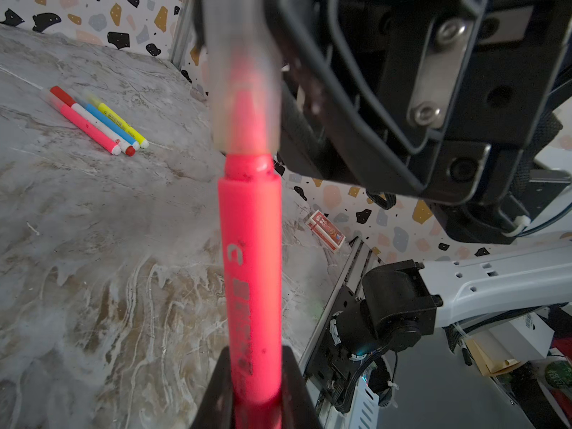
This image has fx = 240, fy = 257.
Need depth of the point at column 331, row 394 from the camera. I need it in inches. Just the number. 12.2
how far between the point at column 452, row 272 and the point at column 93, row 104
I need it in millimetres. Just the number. 576
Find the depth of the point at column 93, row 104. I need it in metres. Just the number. 0.374
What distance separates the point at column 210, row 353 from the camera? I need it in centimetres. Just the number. 25.8
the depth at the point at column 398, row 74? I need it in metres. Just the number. 0.084
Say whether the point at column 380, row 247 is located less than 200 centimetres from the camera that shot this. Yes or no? yes
